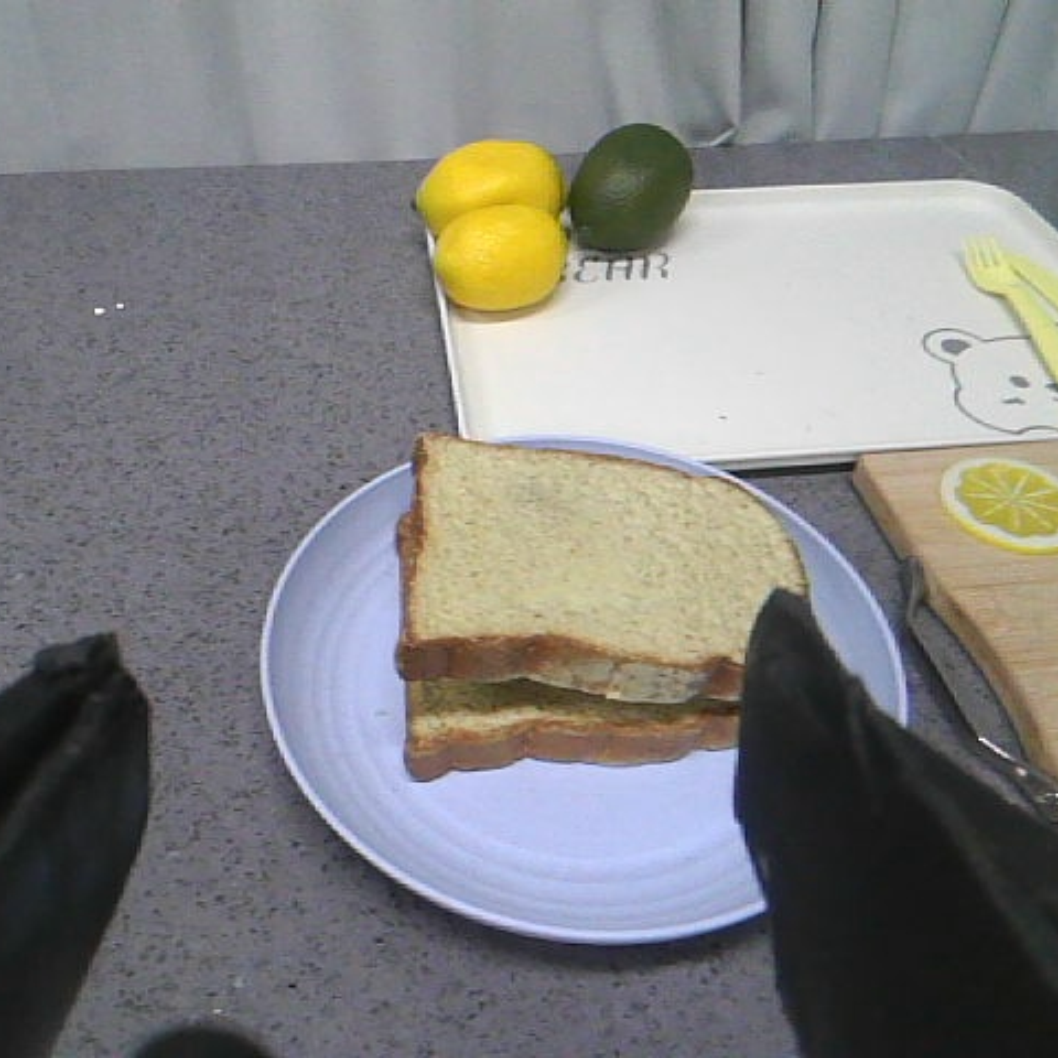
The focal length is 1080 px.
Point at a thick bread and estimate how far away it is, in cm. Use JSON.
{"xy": [585, 552], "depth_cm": 37.9}
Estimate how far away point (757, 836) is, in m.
0.107
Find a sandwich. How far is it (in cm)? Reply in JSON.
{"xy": [571, 664], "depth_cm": 34.6}
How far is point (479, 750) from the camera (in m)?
0.367
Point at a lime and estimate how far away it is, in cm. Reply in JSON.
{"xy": [631, 186], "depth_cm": 61.3}
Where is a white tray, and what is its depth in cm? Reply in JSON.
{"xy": [750, 333], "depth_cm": 58.8}
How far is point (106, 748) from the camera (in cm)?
9.6
